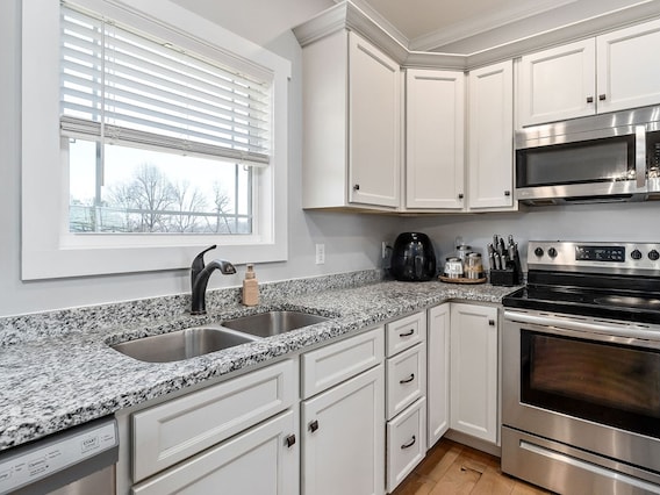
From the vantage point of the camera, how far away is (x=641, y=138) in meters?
1.80

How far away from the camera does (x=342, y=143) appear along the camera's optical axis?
6.43ft

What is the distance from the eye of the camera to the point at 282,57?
199 cm

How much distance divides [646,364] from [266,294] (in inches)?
67.3

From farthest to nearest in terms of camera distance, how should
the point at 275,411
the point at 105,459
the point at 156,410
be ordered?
the point at 275,411, the point at 156,410, the point at 105,459

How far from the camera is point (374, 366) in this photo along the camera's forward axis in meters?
1.57

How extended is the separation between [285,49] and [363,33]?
1.41 feet

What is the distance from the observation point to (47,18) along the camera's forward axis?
4.01 feet

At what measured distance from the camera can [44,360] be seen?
100 cm

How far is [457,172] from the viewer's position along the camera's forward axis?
2445mm

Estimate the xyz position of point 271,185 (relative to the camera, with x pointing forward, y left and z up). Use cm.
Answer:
(195, 30, 32)

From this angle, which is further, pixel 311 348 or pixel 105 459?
pixel 311 348

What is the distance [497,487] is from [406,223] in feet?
5.90

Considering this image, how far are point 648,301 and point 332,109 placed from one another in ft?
6.11

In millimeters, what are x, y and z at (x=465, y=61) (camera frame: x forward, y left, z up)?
(2389, -872, 1199)

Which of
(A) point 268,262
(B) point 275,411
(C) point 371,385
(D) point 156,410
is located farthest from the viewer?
(A) point 268,262

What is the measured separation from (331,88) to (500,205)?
1.23 m

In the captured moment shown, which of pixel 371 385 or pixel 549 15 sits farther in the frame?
pixel 549 15

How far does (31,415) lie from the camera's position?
69cm

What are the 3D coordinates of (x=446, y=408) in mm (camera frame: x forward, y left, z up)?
(2138, -673, -924)

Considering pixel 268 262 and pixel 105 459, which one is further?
pixel 268 262

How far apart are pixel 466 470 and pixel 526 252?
1353 mm

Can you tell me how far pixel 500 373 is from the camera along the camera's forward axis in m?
1.96
